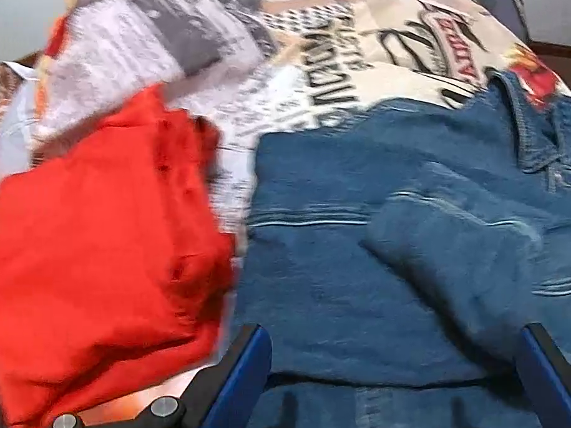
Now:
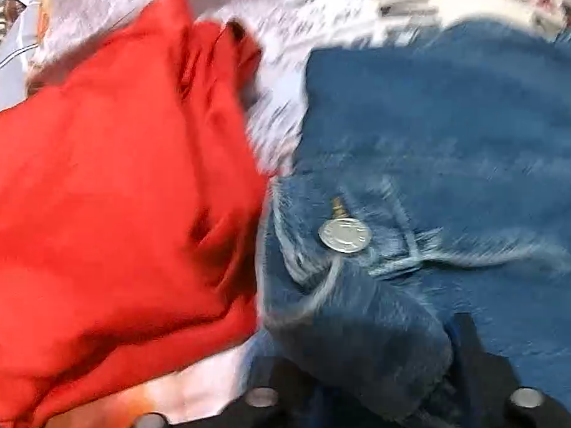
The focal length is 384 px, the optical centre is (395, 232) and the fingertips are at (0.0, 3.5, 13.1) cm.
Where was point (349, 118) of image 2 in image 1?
[289, 188]
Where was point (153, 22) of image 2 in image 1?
[137, 114]
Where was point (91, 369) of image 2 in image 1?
[92, 380]
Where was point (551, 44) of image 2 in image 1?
[457, 111]
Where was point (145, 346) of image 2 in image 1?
[136, 362]
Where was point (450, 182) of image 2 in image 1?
[367, 233]
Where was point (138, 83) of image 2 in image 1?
[126, 162]
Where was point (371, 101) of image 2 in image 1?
[307, 173]
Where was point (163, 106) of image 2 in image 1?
[146, 180]
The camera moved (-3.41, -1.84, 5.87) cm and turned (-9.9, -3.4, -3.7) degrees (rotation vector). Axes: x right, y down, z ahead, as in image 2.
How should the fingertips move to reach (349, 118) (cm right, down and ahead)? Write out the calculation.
Same point in image 1: (289, 188)
Lens distortion: too large to triangulate
Depth by eye ≈ 18.9 cm
Right of the camera ≈ -2.3 cm
Down from the camera ≈ -5.8 cm
From the fingertips = (right, down, depth) − fingertips = (-2.3, -5.8, 18.9) − (0.0, 3.5, 13.1) = (-2.3, -9.3, 5.8) cm
Would the fingertips close on that exact spot? no
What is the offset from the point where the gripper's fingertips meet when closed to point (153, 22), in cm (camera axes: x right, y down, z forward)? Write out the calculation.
Same point in image 1: (137, 114)
Lens distortion: too large to triangulate
Depth by eye ≈ 19.0 cm
Right of the camera ≈ -16.1 cm
Down from the camera ≈ -14.0 cm
From the fingertips = (right, down, depth) − fingertips = (-16.1, -14.0, 19.0) − (0.0, 3.5, 13.1) = (-16.1, -17.5, 5.9) cm
Would the fingertips close on that exact spot? no
